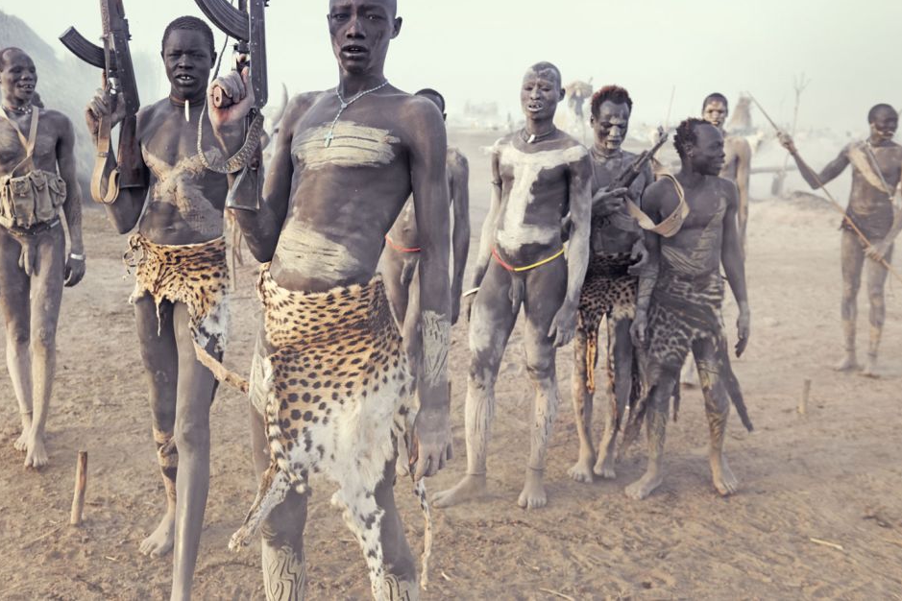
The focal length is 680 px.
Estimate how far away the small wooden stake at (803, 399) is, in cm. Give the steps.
Endpoints: (807, 378), (801, 416)
True size ≈ 32.8 cm
Size in the image = √((807 - 801)² + (416 - 378)²) = 38 px
Distance from the camera = focal length × true size / size in the image = 680 × 32.8 / 38 = 586.9 cm
